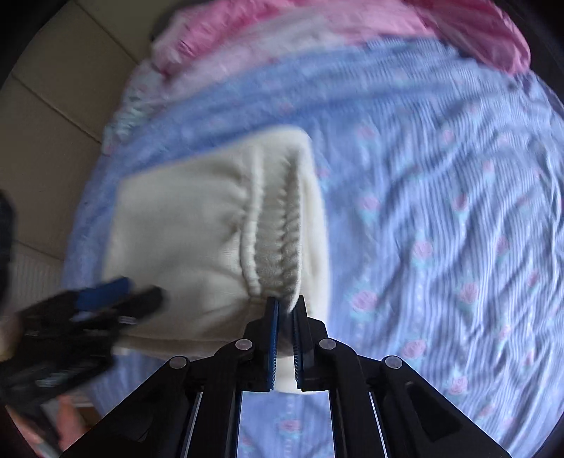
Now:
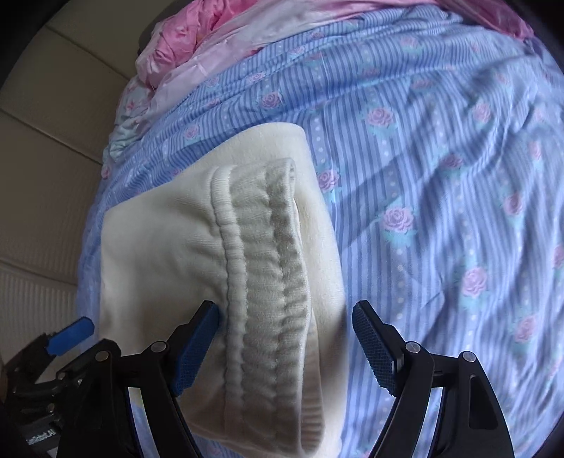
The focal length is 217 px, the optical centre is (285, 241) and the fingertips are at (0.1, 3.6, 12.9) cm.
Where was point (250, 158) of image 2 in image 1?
[270, 149]
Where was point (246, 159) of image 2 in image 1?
[267, 150]
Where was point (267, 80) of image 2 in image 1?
[282, 91]
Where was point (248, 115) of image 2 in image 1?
[264, 116]
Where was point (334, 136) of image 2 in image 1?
[329, 142]
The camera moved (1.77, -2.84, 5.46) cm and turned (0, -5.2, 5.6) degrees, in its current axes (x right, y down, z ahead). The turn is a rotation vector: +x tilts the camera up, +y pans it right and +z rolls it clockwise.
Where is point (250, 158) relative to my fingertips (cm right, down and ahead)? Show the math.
Same point in image 1: (270, 149)
Lens distortion: small
Without the rotation = (270, 149) rotated by (0, 5.2, -5.6) degrees = (281, 150)
Shift in x = 281 - 250 = 31 px
Pixels from centre = 281 - 285 = -4 px
Depth = (focal length × move right - pixels from centre × move ahead) / shift = (217 × 1.77 - (-4) × 5.46) / 31 = (384.09 - (-21.84)) / 31 = 405.93 / 31 = 13.1 cm
Right of the camera ≈ -2.2 cm
Down from the camera ≈ -5.4 cm
Offset = (right, down, depth) - fingertips = (-2.2, -5.4, 13.1) - (0.1, 3.6, 12.9) = (-2.3, -9.0, 0.2) cm
Would closing now pinch that exact spot? no
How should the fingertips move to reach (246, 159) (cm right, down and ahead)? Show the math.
Same point in image 1: (267, 150)
Lens distortion: small
Without the rotation = (267, 150) rotated by (0, 5.2, -5.6) degrees = (278, 152)
Shift in x = 278 - 246 = 32 px
Pixels from centre = 278 - 285 = -7 px
Depth = (focal length × move right - pixels from centre × move ahead) / shift = (217 × 1.77 - (-7) × 5.46) / 32 = (384.09 - (-38.22)) / 32 = 422.31 / 32 = 13.2 cm
Right of the camera ≈ -2.5 cm
Down from the camera ≈ -5.4 cm
Offset = (right, down, depth) - fingertips = (-2.5, -5.4, 13.2) - (0.1, 3.6, 12.9) = (-2.6, -9.0, 0.3) cm
Would closing now pinch that exact spot? no
